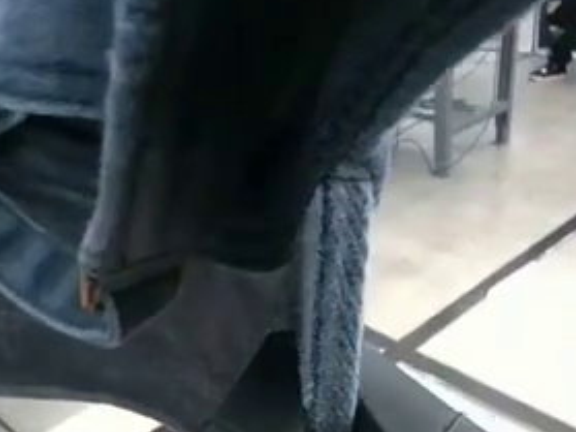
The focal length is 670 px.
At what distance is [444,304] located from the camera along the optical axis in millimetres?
2508

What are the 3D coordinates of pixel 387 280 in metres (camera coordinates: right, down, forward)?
(0.396, 0.260, 2.710)

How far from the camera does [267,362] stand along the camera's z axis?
0.092m

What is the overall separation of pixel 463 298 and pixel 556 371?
0.481 m

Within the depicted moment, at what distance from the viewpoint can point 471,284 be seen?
260.8 centimetres

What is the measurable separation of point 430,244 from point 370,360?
114.78 inches

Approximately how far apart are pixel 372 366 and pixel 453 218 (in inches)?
123.78

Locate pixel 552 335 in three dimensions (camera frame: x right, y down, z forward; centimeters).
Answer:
(88.5, 40.4, 226.4)

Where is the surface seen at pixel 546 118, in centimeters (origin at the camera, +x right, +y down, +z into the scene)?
(156.9, -58.6, 418.5)

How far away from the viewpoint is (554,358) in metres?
2.151

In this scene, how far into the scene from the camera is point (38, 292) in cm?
11.9

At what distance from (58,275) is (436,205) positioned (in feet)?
10.658

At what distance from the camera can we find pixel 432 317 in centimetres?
244.3

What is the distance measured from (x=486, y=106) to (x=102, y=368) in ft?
12.891

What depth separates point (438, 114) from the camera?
3671mm

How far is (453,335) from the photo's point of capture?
2325 millimetres

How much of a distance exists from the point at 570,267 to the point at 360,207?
277.9 cm

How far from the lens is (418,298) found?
100.72 inches
